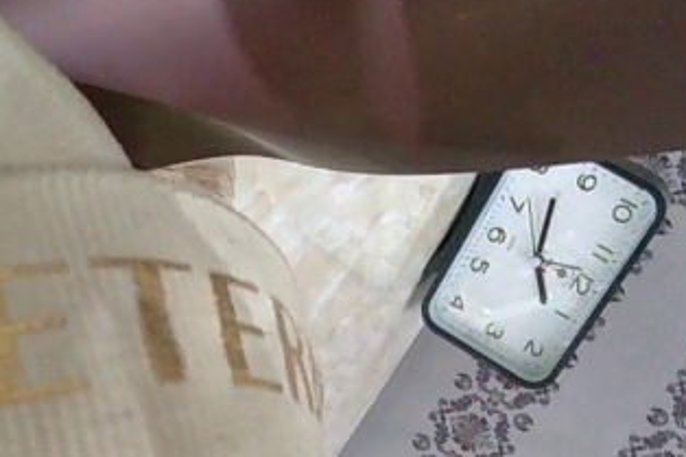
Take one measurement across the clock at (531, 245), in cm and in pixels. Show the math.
Actual span ≈ 10.2 cm
Edge pixels: (467, 202), (608, 298)
Apparent span = sqrt((608 - 467)^2 + (298 - 202)^2) = 171 px
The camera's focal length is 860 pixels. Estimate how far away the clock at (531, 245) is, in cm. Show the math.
Distance from the camera = focal length * actual span / apparent span = 860 * 10.2 / 171 = 51.3 cm
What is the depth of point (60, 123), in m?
0.07
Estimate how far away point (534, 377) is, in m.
0.54
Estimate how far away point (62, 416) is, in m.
0.06
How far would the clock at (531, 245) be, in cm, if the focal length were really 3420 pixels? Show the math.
Distance from the camera = focal length * actual span / apparent span = 3420 * 10.2 / 171 = 204.0 cm
